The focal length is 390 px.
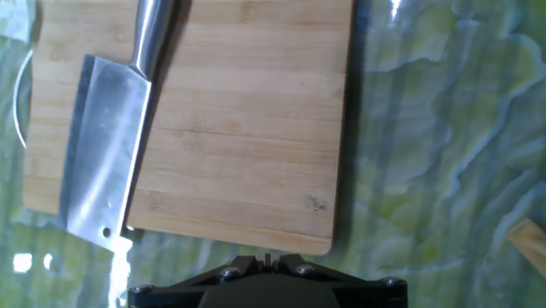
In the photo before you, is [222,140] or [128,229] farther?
[128,229]

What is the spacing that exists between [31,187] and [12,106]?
0.338 feet

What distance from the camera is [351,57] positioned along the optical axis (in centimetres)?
34.8

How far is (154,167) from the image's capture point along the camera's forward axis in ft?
1.262

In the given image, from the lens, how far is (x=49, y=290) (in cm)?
44.5

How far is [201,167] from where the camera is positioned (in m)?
0.371

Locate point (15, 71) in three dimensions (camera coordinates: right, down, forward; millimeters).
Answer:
(-295, -94, 453)

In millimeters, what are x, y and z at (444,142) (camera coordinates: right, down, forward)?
(142, -9, 327)

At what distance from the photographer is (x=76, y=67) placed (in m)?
0.408

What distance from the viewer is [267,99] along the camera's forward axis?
1.156 ft

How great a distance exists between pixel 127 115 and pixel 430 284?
316 millimetres

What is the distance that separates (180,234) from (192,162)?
7.0 cm

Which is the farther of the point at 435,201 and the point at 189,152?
the point at 189,152

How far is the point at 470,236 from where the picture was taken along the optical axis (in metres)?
0.322

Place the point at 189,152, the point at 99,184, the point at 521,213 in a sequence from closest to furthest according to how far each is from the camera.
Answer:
1. the point at 521,213
2. the point at 189,152
3. the point at 99,184

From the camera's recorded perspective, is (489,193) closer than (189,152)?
Yes

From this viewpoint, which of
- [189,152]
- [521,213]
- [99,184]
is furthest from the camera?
[99,184]

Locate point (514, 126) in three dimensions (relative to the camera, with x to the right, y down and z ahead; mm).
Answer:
(191, -21, 312)

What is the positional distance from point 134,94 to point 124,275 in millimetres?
189

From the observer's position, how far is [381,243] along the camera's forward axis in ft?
1.121

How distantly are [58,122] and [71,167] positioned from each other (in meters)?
0.050

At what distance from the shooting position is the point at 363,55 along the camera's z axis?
1.131 feet

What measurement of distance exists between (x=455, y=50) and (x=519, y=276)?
187mm
